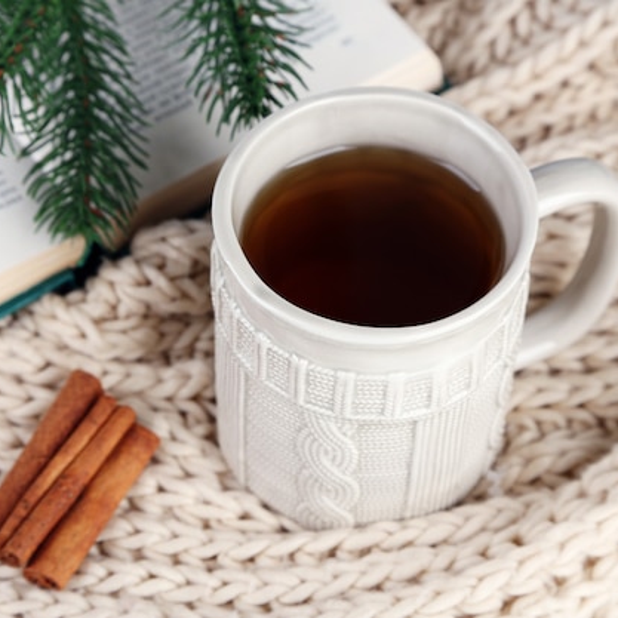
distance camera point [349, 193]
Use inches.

Around 20.8 inches.

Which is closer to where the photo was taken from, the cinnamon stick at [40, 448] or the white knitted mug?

The white knitted mug.

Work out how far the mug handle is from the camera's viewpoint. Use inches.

Around 21.1 inches.

